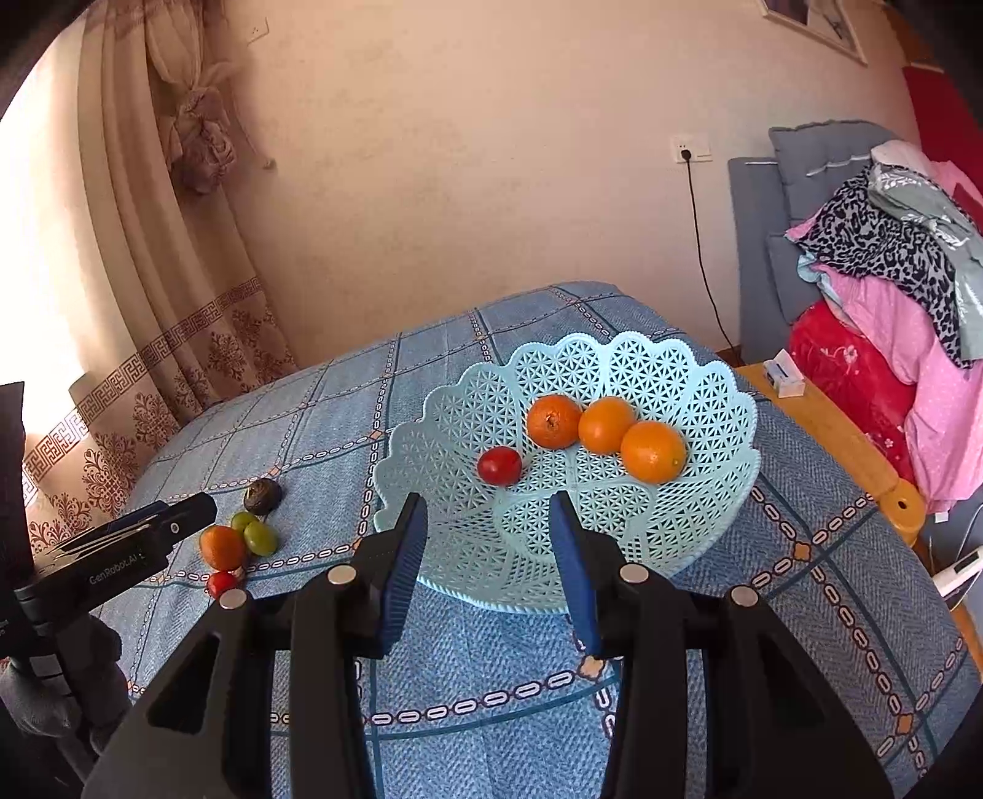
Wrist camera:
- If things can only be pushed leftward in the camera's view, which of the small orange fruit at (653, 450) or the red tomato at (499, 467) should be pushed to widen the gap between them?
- The red tomato
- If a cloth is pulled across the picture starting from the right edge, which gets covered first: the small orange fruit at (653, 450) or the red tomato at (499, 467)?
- The small orange fruit
